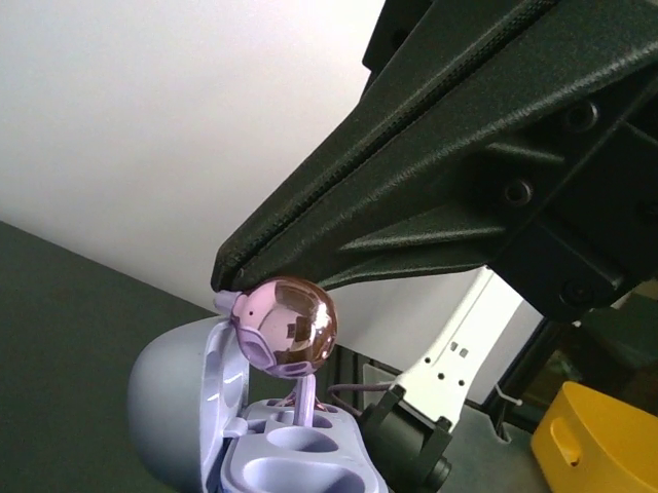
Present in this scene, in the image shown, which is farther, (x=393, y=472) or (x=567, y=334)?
(x=567, y=334)

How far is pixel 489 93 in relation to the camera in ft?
0.27

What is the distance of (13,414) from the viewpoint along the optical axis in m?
0.39

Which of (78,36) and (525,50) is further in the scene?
(78,36)

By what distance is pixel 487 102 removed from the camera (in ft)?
0.27

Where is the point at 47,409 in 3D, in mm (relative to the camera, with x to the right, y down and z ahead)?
(-274, 159, 411)

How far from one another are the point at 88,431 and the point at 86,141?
42.5 centimetres

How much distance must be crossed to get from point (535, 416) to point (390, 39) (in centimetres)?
77.7

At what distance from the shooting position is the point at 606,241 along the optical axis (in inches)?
4.36

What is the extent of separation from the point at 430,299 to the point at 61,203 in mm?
601

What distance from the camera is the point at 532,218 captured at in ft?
0.36

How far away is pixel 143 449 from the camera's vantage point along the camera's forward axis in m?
0.07

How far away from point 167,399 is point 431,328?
0.71 meters

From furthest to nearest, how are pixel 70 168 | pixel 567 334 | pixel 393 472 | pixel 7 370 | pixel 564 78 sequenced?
pixel 567 334 → pixel 70 168 → pixel 7 370 → pixel 393 472 → pixel 564 78

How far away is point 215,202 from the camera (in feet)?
2.16

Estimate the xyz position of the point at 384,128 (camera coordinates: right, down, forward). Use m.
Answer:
(0.010, -0.022, 0.086)

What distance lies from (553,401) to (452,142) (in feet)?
2.42

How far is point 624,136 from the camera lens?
0.10 m

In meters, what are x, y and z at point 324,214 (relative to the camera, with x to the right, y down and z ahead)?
(-0.001, -0.006, 0.083)

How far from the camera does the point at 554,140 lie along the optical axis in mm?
99

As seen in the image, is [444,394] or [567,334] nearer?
[444,394]

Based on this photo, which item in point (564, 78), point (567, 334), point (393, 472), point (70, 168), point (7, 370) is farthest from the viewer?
point (567, 334)

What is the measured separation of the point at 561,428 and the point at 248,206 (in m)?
0.55
